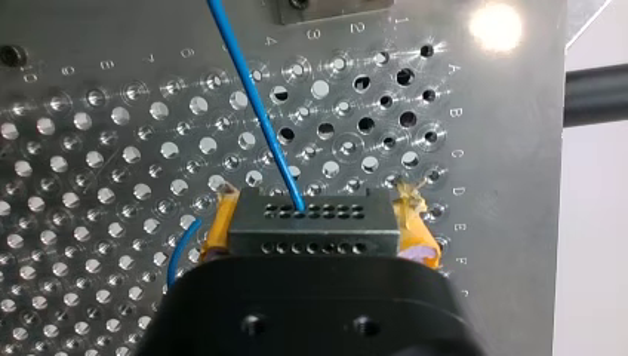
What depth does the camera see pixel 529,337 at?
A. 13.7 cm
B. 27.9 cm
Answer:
B
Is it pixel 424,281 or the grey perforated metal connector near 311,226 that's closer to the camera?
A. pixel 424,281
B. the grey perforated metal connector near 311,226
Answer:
A
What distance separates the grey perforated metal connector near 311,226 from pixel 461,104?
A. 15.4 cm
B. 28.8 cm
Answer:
A
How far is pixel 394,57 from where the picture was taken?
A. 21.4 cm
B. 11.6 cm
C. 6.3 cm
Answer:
A
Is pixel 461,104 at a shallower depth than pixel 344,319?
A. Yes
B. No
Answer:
B
